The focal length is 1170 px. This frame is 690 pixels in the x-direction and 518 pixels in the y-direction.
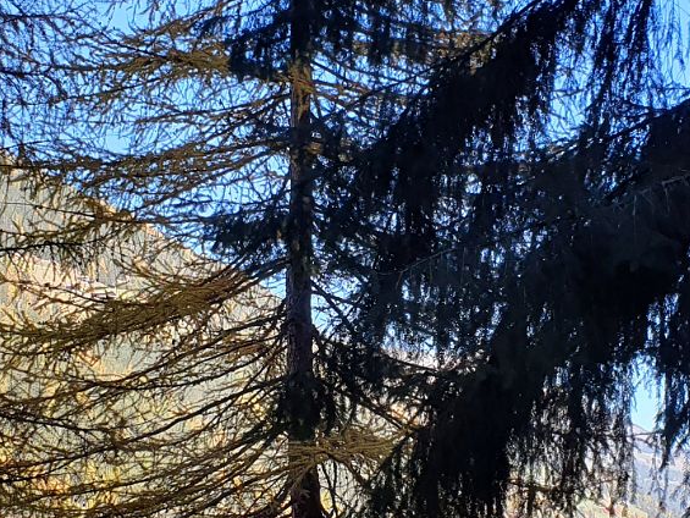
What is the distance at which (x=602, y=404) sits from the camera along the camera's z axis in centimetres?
476

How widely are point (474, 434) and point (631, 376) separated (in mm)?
857

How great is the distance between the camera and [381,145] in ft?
16.0

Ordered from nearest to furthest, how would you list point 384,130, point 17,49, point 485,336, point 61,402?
point 485,336 < point 384,130 < point 17,49 < point 61,402

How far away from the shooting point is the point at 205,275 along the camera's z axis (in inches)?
461

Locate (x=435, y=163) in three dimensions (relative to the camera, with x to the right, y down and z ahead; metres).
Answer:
(0.37, -0.38, 4.76)

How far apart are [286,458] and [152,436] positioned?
139 centimetres

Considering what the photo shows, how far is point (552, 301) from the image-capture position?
3.74m

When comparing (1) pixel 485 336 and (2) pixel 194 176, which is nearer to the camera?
(1) pixel 485 336

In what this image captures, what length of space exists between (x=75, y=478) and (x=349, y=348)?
556cm

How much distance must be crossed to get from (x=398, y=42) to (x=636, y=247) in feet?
6.59

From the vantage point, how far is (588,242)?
3724mm

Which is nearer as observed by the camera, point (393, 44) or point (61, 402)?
point (393, 44)

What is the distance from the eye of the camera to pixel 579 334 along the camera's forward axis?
3.79m

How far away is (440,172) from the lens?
15.7 ft

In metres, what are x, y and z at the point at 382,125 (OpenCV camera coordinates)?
(0.17, -0.57, 5.05)

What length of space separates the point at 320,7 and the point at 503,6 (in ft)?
6.87

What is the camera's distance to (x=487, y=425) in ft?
13.7

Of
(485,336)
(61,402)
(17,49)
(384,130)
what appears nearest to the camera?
(485,336)

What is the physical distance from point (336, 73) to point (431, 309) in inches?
267

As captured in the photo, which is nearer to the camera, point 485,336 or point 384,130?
point 485,336

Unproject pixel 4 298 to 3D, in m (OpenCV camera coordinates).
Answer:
(-3.35, 0.40, 11.71)

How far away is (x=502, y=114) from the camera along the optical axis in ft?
15.9
